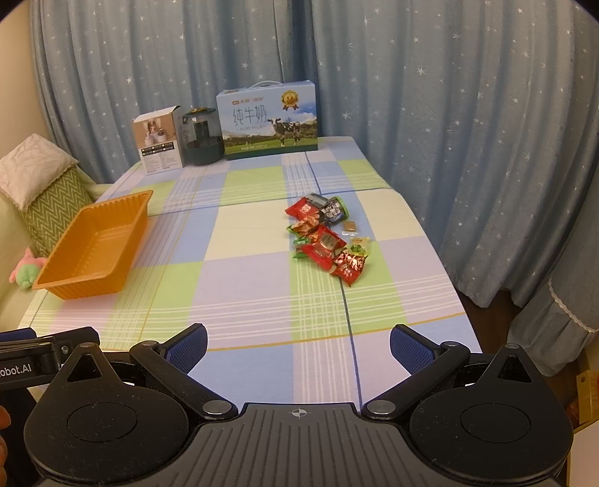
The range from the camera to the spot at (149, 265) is 461mm.
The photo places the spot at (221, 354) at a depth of 329mm.
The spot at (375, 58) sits 719mm from the camera.
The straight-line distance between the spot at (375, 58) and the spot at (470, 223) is 805mm.
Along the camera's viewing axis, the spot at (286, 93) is 675mm out.
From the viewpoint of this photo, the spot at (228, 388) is 295mm away.
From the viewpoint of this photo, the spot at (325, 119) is 893mm away.
